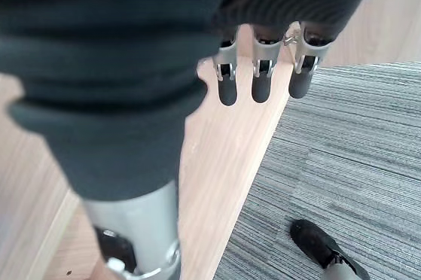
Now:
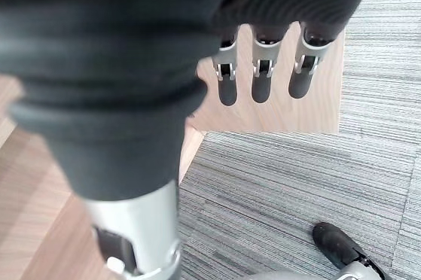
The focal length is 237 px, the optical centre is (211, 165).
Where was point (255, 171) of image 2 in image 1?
[376, 113]
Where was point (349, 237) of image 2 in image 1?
out of view
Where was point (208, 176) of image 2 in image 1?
[309, 122]
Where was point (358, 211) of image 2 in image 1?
out of view
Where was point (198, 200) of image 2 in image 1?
[300, 149]
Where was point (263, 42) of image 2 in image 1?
on the gripper
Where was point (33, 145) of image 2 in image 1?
hidden
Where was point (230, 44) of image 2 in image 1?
on the gripper
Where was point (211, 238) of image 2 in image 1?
[323, 190]
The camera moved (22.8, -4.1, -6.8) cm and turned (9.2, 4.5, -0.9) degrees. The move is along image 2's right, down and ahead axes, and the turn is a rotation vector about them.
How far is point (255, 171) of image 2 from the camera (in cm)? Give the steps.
Same point in image 1: (376, 113)
Lens distortion: small
Without the rotation = (376, 113) rotated by (-9.2, -4.5, 0.9) degrees = (347, 156)
Disparity in x = 347 - 255 = 92 px
Pixels from centre = 347 - 211 = 136 px
Depth = (focal length × move right - pixels from centre × move ahead) / disparity = (237 × 22.8 - 136 × (-6.8)) / 92 = (5403.6 - (-924.8)) / 92 = 6328.4 / 92 = 68.8 cm
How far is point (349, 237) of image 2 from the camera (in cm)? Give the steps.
Same point in image 1: out of view, so can't triangulate
Depth by eye ≈ 53.5 cm
